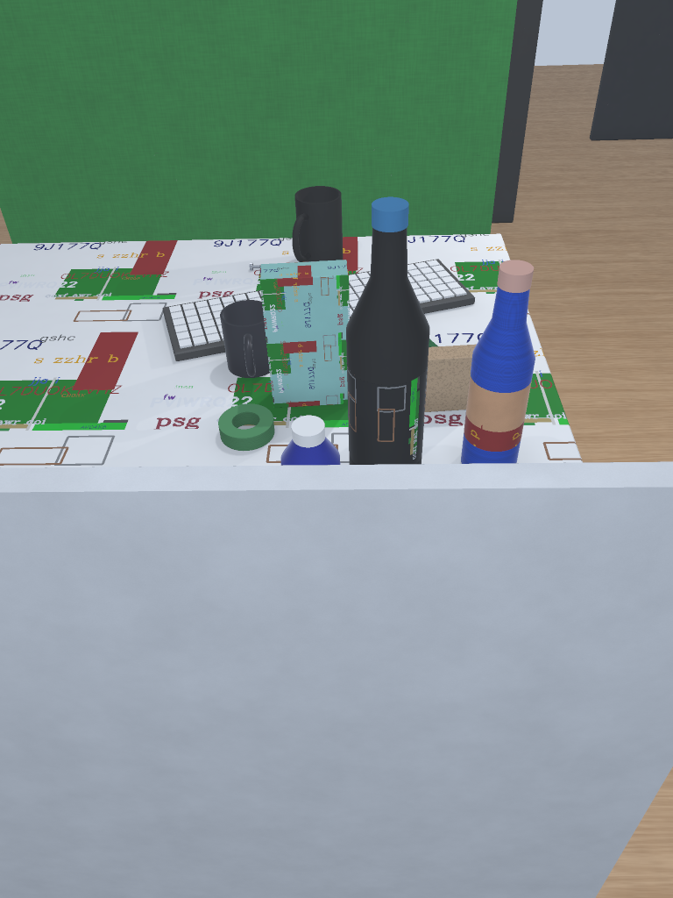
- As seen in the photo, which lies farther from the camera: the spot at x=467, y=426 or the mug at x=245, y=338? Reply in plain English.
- The mug at x=245, y=338 is further away.
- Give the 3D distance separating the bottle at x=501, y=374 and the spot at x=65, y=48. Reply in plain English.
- That's roughly 0.985 meters.
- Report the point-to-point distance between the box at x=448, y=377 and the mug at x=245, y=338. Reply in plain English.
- Around 0.247 meters, point to point.
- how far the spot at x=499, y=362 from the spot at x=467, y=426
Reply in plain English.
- ~0.095 meters
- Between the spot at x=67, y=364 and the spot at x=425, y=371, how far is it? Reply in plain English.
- That's roughly 0.532 meters.
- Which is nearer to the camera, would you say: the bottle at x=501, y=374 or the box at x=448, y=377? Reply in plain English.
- The bottle is closer to the camera.
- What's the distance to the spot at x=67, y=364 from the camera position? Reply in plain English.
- 0.960 meters from the camera.
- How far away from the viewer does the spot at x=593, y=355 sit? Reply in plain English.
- Roughly 2.194 meters.
